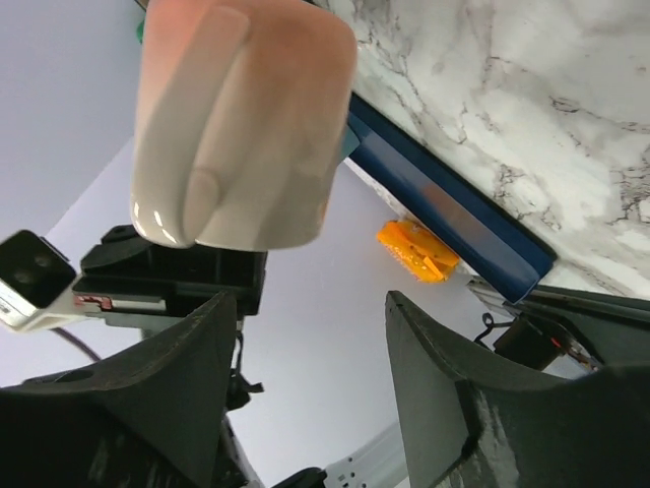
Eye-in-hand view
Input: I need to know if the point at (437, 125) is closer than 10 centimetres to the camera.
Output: no
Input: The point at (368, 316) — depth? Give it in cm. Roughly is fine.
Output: 82 centimetres, roughly.
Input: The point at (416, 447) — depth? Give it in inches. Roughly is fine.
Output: I'd estimate 4 inches.
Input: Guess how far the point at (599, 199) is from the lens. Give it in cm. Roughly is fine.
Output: It's about 19 centimetres away.
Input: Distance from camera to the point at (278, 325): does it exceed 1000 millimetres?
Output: no
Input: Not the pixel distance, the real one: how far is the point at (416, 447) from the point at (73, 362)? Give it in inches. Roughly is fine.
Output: Close to 34 inches.
